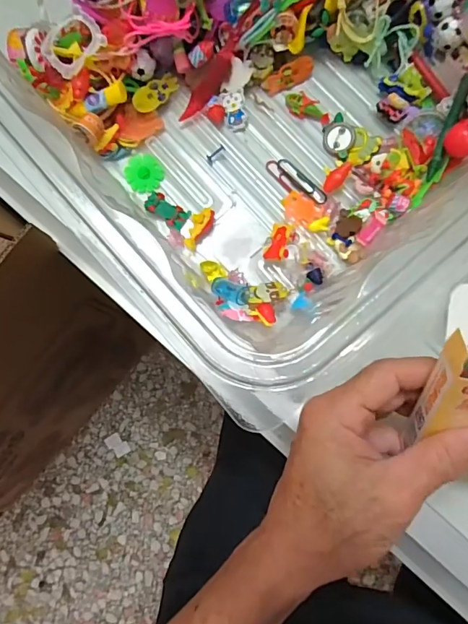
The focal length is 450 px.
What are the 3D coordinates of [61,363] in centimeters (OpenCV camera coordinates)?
(-24.1, 7.2, 63.6)

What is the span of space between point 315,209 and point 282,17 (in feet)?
0.457

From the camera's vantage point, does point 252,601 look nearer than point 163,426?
Yes

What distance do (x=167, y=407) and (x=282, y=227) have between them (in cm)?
76.0

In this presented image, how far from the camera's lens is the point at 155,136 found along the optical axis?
0.357m

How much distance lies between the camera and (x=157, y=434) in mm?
1016

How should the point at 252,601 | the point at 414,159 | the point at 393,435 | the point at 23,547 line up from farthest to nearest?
1. the point at 23,547
2. the point at 414,159
3. the point at 393,435
4. the point at 252,601

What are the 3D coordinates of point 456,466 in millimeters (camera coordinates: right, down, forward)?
(111, 77, 226)

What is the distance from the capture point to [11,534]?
0.987m

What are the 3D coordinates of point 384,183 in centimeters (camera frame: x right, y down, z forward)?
(11.1, -9.5, 33.4)

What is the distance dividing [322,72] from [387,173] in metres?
0.106

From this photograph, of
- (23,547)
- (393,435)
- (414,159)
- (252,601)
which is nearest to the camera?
(252,601)

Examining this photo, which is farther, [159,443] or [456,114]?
[159,443]

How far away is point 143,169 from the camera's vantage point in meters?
0.353

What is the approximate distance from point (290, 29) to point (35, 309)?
38.1cm

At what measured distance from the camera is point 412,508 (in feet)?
0.735

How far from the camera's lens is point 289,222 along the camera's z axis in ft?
1.128

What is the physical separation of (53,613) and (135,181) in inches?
39.61

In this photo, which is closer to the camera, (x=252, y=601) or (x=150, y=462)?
(x=252, y=601)

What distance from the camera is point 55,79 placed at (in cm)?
32.5

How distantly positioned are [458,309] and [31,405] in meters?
0.590

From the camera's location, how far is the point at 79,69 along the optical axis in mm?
331

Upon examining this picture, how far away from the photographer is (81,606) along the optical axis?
964mm
